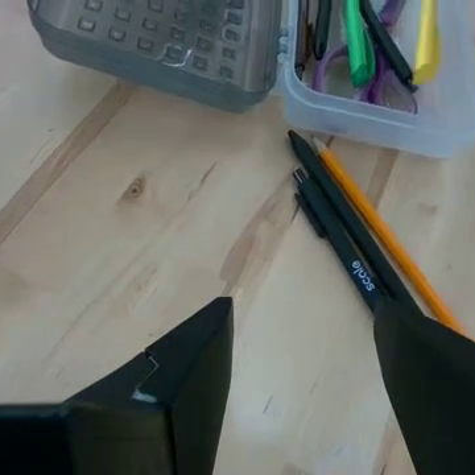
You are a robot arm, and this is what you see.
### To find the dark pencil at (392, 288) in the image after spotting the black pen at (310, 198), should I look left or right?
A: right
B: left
A

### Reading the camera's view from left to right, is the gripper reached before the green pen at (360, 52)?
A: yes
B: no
A

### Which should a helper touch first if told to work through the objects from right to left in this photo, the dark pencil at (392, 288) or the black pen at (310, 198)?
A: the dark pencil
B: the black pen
A

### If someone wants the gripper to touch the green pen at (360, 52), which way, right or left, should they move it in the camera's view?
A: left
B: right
B

